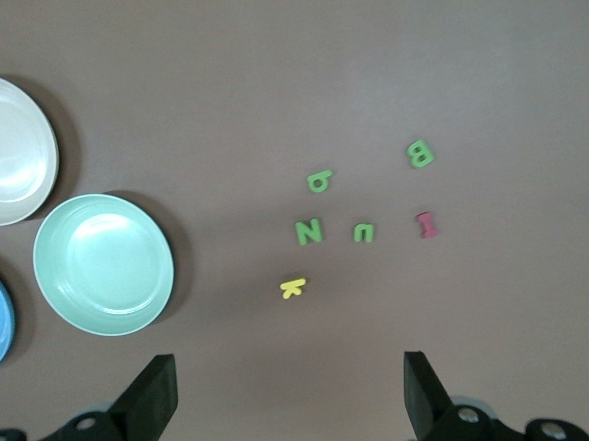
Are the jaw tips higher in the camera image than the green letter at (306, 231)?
No.

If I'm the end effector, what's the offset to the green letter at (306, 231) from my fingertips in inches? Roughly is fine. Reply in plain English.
That's 0 in to the right, 0 in up and 14 in forward.

